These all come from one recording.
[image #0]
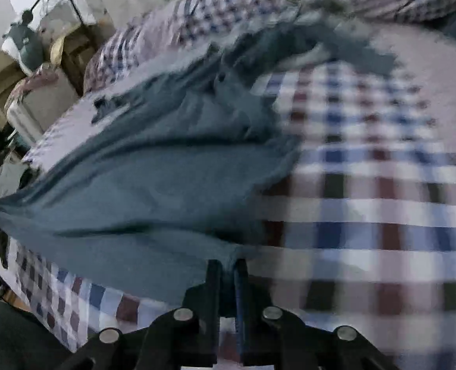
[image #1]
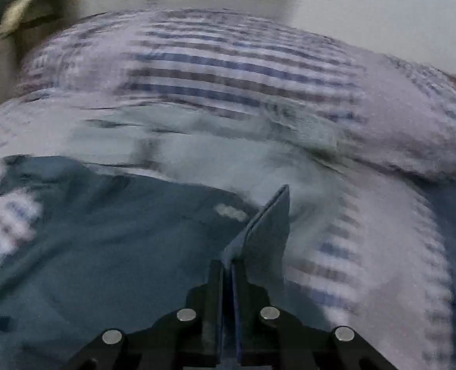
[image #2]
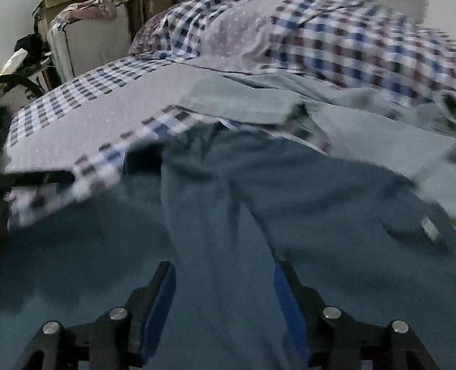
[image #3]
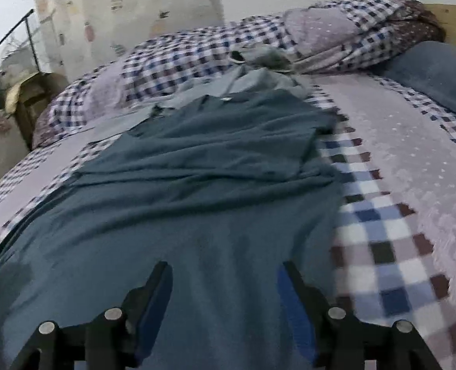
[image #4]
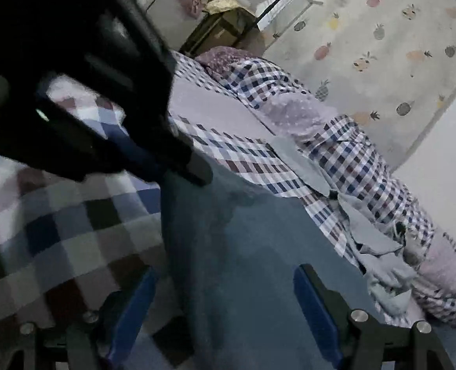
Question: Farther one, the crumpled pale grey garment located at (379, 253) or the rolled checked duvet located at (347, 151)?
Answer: The rolled checked duvet is more distant.

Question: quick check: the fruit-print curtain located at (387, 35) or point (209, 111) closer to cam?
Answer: Point (209, 111) is nearer.

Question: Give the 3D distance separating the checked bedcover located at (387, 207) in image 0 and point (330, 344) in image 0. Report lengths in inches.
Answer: They're about 5.4 inches apart.

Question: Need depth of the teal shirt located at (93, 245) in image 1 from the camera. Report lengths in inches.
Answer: About 13.4 inches from the camera.

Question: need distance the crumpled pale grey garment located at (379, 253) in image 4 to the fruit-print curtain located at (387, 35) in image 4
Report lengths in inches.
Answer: Roughly 51.2 inches.

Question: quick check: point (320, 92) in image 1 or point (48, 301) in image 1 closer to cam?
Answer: Closer: point (48, 301) in image 1

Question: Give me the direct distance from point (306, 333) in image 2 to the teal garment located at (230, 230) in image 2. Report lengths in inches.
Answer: About 6.9 inches apart.

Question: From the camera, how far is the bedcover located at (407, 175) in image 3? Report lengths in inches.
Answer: Roughly 10.3 inches.

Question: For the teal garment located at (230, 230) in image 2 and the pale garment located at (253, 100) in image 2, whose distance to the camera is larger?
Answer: I think the pale garment.

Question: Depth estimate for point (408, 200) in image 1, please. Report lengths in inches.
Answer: 22.9 inches, roughly.

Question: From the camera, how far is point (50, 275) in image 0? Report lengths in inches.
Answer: 9.8 inches.

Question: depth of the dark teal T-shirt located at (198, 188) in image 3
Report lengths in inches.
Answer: The dark teal T-shirt located at (198, 188) in image 3 sits about 12.0 inches away.

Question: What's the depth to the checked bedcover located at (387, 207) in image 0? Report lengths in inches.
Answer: Maybe 6.2 inches.

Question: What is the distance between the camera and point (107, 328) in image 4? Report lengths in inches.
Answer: Approximately 2.4 inches.

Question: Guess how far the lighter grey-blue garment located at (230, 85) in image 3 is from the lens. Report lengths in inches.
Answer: The depth is 22.5 inches.

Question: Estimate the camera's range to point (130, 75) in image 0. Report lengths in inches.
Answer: It's roughly 35.5 inches from the lens.

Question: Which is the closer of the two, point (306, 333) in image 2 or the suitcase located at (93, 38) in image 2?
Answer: Point (306, 333) in image 2 is the nearer one.

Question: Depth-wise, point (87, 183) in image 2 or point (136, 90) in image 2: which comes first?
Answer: Point (87, 183) in image 2, I think.

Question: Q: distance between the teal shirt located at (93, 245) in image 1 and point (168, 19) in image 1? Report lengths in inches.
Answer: Approximately 28.3 inches.

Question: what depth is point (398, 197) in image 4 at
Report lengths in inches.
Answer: Close to 29.3 inches.

